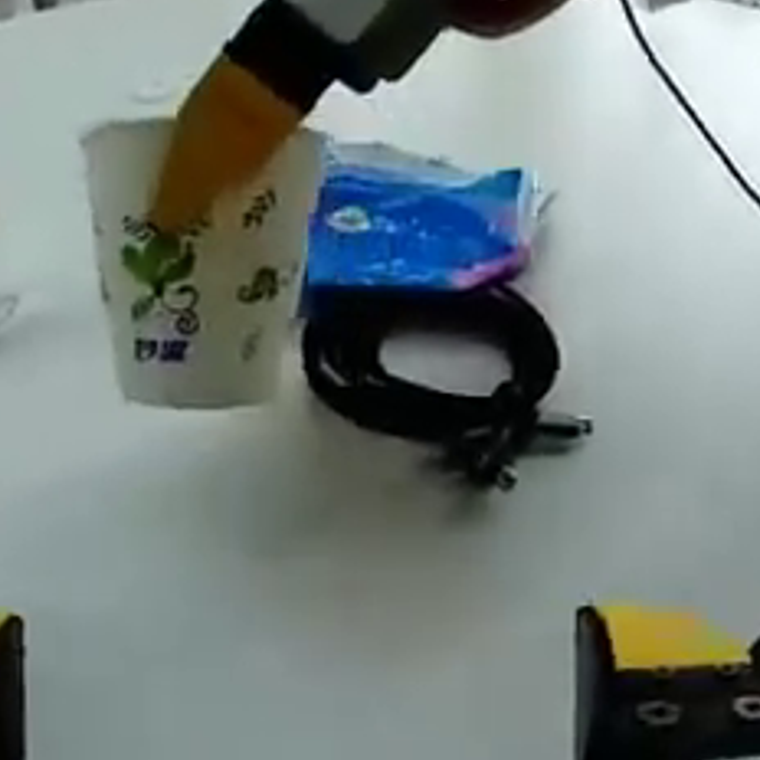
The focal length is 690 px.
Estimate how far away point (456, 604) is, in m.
0.20
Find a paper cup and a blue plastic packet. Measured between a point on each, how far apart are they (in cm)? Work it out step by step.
Paper cup: pixel (204, 299), depth ≈ 18.6 cm
Blue plastic packet: pixel (401, 221), depth ≈ 32.7 cm
Gap in the image plane ≈ 8.4 cm
Depth gap = 32.7 - 18.6 = 14.1 cm
Distance = √(gap in the image plane² + depth gap²) = √(8.4² + 14.1²) = 16.4 cm
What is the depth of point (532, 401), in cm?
24.7
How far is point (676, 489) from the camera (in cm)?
22.8
